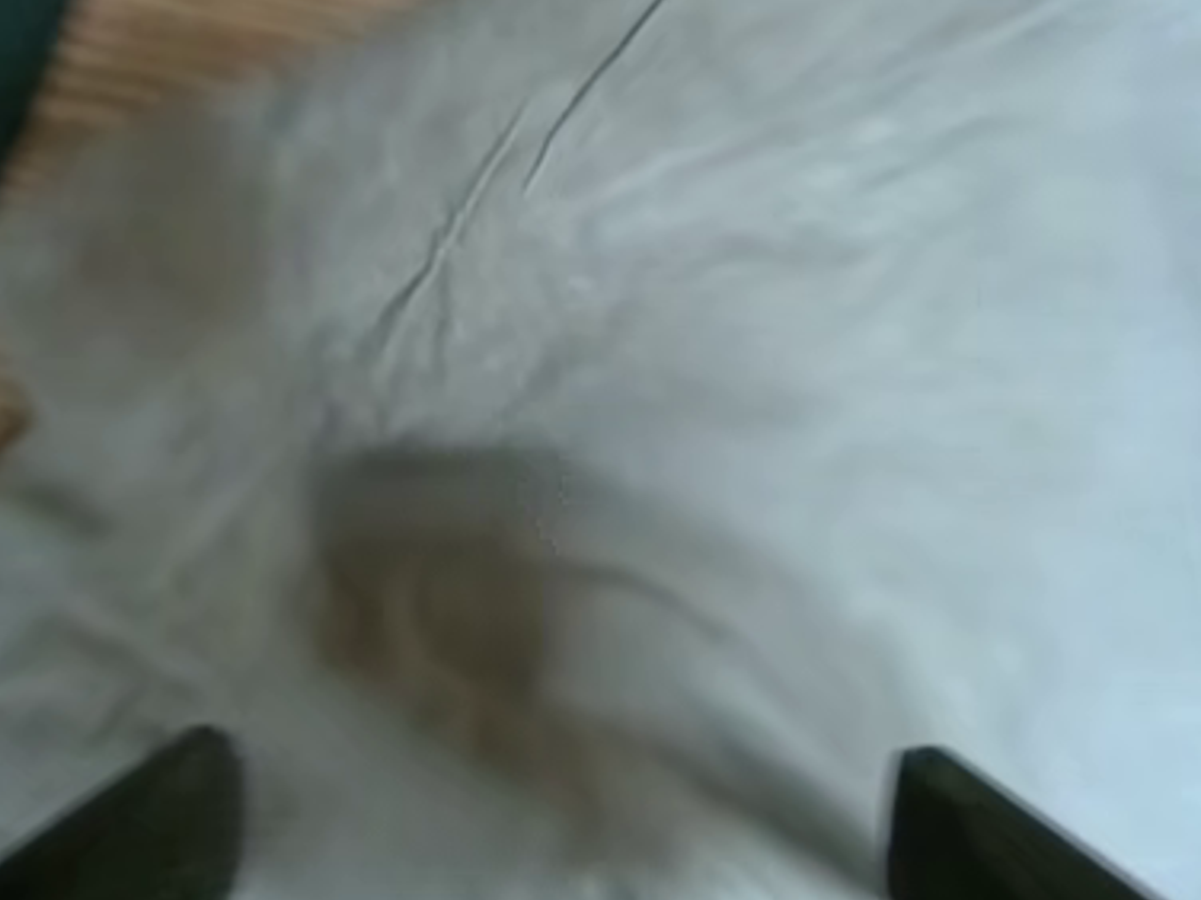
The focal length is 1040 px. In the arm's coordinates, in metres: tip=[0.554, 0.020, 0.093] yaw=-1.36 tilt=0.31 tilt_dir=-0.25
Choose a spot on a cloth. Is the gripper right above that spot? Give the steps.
Cloth: at (841, 346)
Going straight down, the gripper lands at: (491, 507)
Error right in the picture ≈ 0.065 m
Error up in the picture ≈ 0.029 m
Picture right, in the arm's axes = (cos(yaw), sin(yaw)) = (cos(-1.36), sin(-1.36)) = (0.209, -0.978)
Picture up, in the arm's axes = (-sin(yaw), cos(yaw)) = (0.978, 0.209)
Move = error right × picture right + error up × picture up = 0.065 × (0.209, -0.978) + 0.029 × (0.978, 0.209) = (0.042, -0.058) m
Target = tip + move = (0.554, 0.020) + (0.042, -0.058) = (0.596, -0.038) m
Length of the move = √(0.042² + (-0.058)²) = 0.072 m
Lined up (within 0.02 m)? 0.072 ≥ 0.02, so no
